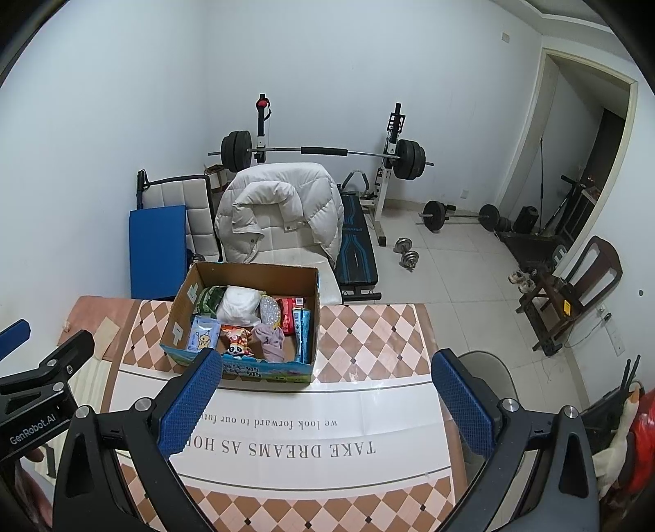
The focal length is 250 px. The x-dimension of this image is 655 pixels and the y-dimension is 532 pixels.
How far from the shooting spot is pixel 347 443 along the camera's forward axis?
42.9cm

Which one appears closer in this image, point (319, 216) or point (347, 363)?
point (347, 363)

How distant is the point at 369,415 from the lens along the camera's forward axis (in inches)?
18.64

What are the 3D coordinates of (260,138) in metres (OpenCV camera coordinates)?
(-0.463, -0.978, 1.550)

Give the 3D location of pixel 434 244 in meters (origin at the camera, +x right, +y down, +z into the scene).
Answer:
(0.936, -0.277, 2.010)

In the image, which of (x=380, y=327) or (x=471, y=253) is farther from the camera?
(x=471, y=253)

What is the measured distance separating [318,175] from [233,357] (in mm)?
854

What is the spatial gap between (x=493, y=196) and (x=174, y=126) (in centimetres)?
292.7

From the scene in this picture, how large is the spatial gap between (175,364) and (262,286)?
0.999 feet

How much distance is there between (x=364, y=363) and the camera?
1.832ft

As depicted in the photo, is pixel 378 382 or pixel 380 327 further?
pixel 380 327

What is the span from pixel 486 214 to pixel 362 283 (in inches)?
71.45

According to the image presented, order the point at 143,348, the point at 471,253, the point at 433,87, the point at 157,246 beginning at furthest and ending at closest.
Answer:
1. the point at 471,253
2. the point at 433,87
3. the point at 157,246
4. the point at 143,348

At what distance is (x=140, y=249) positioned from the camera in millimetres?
905

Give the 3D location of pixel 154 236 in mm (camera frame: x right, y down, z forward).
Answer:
(-760, -180, 924)

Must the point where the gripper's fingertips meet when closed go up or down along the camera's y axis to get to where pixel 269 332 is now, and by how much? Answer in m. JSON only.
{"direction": "down", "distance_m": 0.081}

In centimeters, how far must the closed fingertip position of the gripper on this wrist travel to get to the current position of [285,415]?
42.6

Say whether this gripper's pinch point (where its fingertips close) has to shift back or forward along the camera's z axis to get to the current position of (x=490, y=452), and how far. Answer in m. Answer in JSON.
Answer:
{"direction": "back", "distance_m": 0.076}

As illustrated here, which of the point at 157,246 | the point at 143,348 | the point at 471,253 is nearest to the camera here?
the point at 143,348

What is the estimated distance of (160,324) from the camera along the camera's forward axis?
571 millimetres

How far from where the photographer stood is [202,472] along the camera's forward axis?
348mm

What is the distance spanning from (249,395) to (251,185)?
814 mm

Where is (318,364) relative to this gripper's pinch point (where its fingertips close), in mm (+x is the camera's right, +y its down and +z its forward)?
(-17, 162, 421)

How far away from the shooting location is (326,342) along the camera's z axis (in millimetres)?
589

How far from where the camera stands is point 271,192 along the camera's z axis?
1.002m

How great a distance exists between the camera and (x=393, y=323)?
63.9 centimetres

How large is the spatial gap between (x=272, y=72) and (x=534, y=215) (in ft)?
9.708
